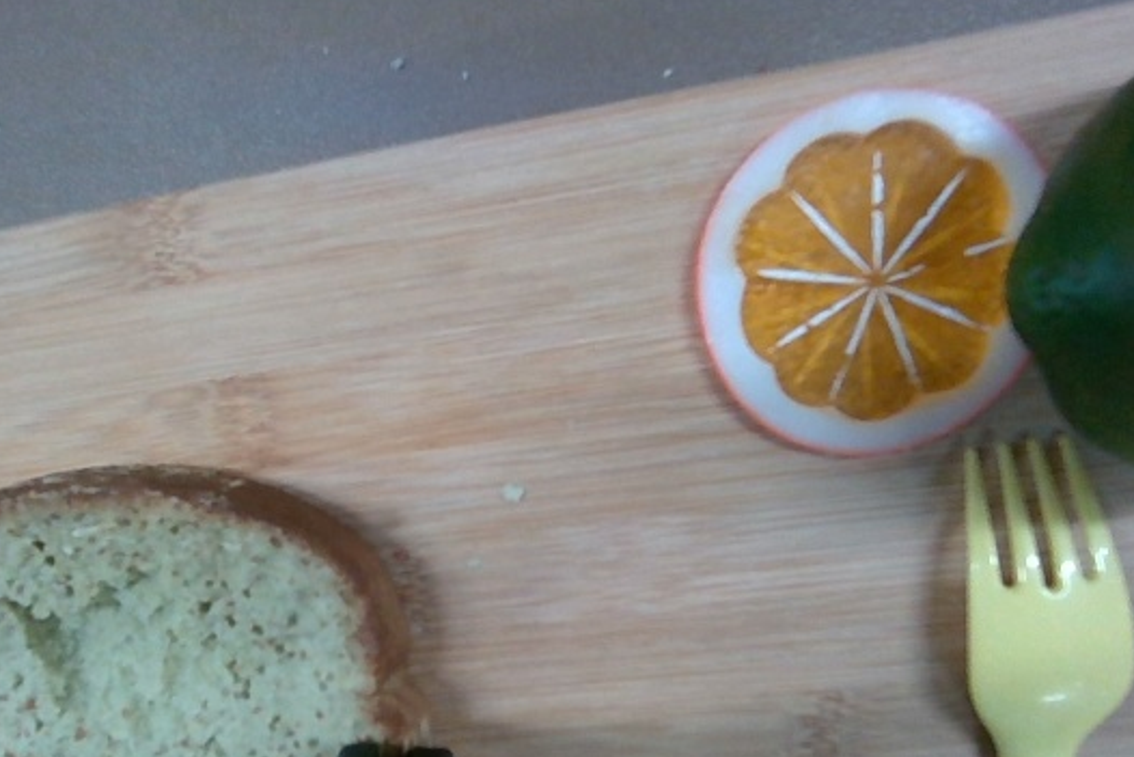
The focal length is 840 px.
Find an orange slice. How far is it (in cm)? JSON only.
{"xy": [859, 244], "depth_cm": 13.6}
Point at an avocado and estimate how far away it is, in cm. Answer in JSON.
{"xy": [1074, 266], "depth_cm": 10.3}
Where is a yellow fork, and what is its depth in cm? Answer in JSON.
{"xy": [1048, 611], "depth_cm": 13.9}
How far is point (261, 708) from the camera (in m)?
0.158
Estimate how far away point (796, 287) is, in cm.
13.9
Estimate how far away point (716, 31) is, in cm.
14.8
